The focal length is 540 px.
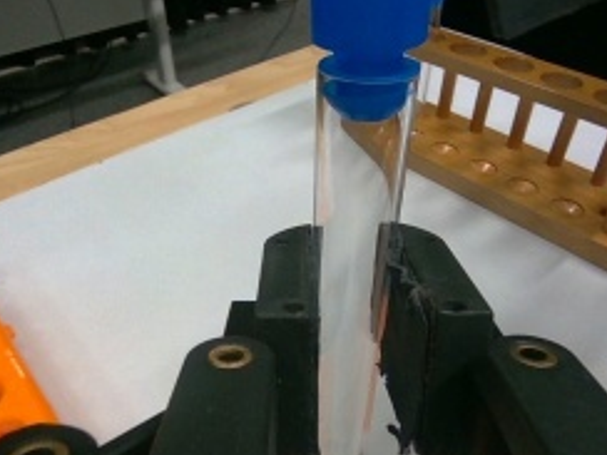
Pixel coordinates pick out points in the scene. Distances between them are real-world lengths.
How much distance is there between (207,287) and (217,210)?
0.226 ft

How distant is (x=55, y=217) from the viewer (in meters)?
0.341

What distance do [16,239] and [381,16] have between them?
0.325 m

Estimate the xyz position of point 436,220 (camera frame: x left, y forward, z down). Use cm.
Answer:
(-8.3, 34.1, -0.4)

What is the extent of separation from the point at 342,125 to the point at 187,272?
25.1 centimetres

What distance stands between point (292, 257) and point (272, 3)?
8.888 feet

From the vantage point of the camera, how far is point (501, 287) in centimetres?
29.6

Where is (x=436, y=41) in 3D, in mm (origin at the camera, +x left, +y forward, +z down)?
(-85, 351, -119)

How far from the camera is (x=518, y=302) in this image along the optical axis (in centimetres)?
28.7

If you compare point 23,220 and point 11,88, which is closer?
point 23,220

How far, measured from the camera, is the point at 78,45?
6.740ft

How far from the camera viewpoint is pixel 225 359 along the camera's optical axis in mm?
72

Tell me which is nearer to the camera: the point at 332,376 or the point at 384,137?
the point at 384,137

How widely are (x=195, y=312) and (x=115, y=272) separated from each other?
0.058m

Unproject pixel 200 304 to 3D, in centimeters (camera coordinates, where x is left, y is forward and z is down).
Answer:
(5.5, 28.4, 4.1)

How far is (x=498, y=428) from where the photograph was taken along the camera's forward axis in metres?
0.069

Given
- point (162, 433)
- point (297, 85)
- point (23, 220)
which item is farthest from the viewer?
point (297, 85)

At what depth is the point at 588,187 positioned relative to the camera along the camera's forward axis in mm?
343

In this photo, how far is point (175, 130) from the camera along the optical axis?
46.8 cm

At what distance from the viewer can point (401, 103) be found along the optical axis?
6.3 centimetres

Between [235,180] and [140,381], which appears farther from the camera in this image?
[235,180]

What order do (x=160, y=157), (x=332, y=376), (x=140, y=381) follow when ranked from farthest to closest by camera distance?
(x=160, y=157) > (x=140, y=381) > (x=332, y=376)

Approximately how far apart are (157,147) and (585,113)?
28.3 cm
